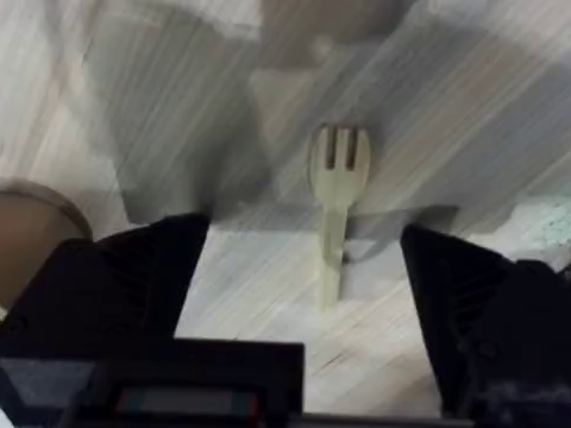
(1) whats closer to the camera point (380,27) or point (14,225)
Solution: point (380,27)
(2) How do point (518,71) and point (507,247) compare, which is closer to the camera?
Solution: point (518,71)
(3) I want to know how far point (225,151) is from the camera. Roughly is fine. Write numbers in words.
Solution: eighteen centimetres
(4) What's the z-distance of point (273,308) from the camera? Roughly is fine. Write numbers in words.
Solution: twenty-five centimetres
